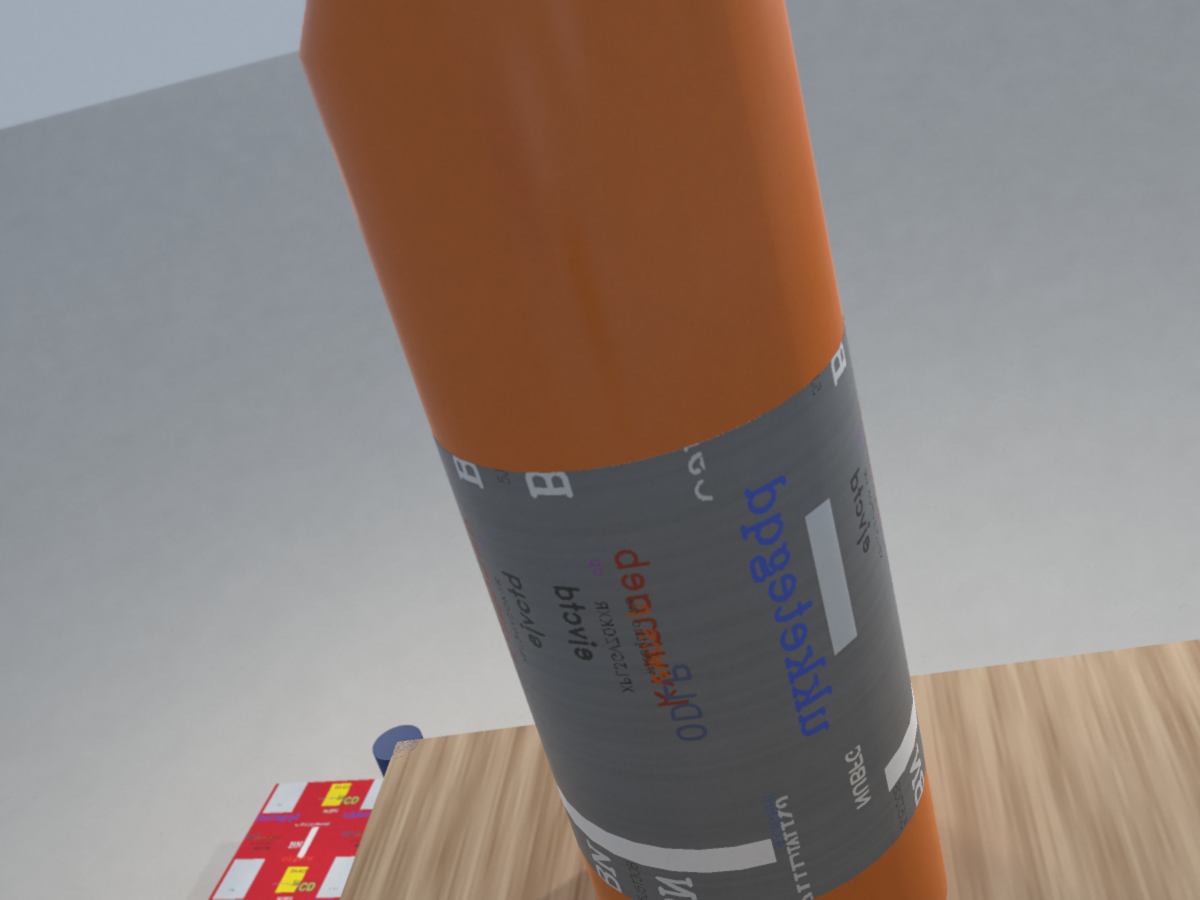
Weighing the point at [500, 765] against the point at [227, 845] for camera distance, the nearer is the point at [500, 765].
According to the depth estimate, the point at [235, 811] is 0.961 m from the camera.
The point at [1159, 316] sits 1.268 m from the camera.
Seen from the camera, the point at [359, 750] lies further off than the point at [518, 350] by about 0.759 m.
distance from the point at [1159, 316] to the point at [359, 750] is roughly 0.851 m
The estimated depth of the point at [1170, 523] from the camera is 0.978 m.
